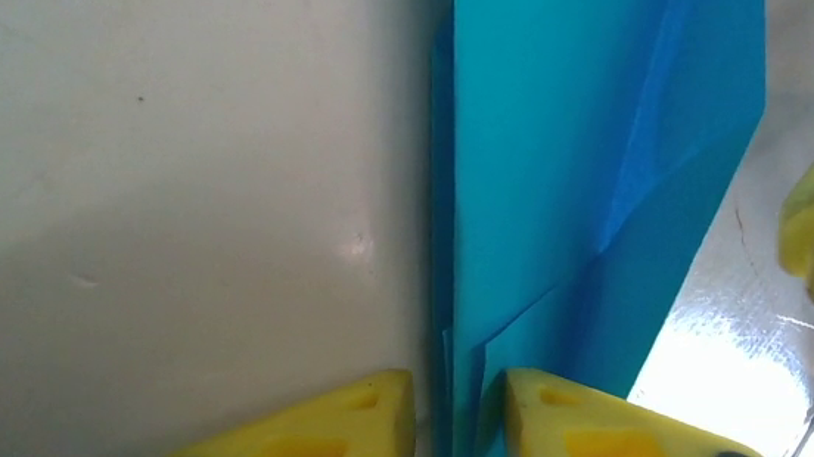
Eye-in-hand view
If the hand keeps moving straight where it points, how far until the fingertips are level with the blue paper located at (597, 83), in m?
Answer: Still 0.044 metres.
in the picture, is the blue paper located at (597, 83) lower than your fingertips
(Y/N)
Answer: N.
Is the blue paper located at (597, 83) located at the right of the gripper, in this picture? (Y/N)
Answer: Y.
